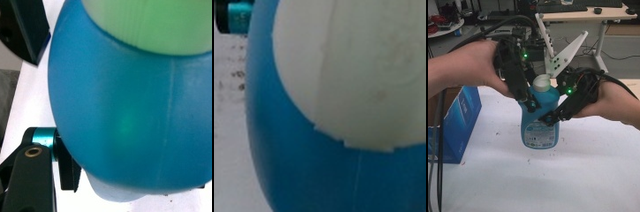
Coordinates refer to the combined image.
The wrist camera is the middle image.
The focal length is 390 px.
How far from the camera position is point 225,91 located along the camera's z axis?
0.332 metres

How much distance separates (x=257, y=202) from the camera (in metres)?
0.337

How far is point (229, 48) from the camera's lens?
331mm

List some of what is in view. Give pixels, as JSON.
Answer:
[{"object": "cap", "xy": [387, 31]}]

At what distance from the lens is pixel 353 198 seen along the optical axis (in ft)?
0.315

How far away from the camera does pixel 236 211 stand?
1.105 ft

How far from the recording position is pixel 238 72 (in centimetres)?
33.2

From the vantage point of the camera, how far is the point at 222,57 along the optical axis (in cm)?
33.1
